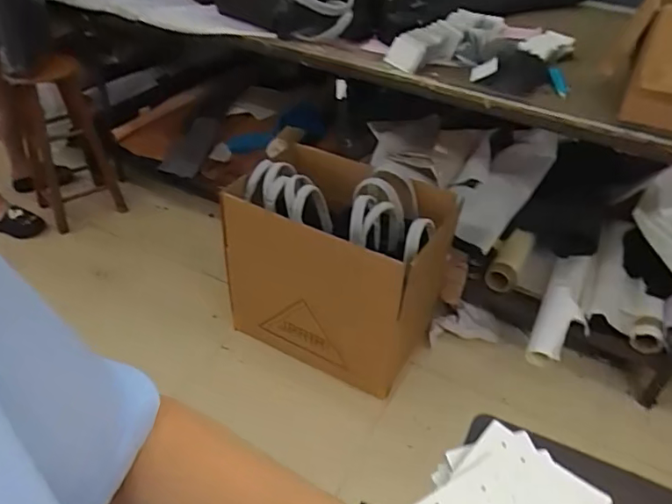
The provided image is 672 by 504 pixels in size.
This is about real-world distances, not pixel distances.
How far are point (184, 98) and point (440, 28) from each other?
1203mm

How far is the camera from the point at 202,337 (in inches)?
75.21

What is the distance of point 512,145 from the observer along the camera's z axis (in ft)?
7.121

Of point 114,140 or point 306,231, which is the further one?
point 114,140

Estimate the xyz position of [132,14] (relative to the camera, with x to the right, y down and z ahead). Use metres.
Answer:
(-0.699, -0.815, 1.893)

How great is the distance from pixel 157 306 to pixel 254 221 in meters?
0.691

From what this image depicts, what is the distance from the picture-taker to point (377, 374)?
1.679m

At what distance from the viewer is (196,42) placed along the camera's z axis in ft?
7.392

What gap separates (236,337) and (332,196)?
1.909 ft

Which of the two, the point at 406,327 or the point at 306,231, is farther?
the point at 406,327

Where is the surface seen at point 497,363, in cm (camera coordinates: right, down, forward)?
(54.2, 37.6, 183.9)

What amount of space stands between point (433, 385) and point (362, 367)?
306 millimetres

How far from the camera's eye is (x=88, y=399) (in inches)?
12.07

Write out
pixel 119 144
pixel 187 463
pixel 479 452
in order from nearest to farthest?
pixel 187 463
pixel 479 452
pixel 119 144

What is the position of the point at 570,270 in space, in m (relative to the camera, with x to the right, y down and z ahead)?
(0.795, 0.061, 1.861)

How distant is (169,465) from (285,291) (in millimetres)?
1303

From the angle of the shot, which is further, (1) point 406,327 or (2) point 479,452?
(1) point 406,327

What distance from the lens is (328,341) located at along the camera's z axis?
1.690 meters

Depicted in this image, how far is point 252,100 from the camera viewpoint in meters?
2.567

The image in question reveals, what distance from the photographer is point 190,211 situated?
2364mm

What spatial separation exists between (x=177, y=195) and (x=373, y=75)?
112.2 centimetres

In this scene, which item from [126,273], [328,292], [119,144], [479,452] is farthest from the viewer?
[119,144]

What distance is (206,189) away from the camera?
230.3cm
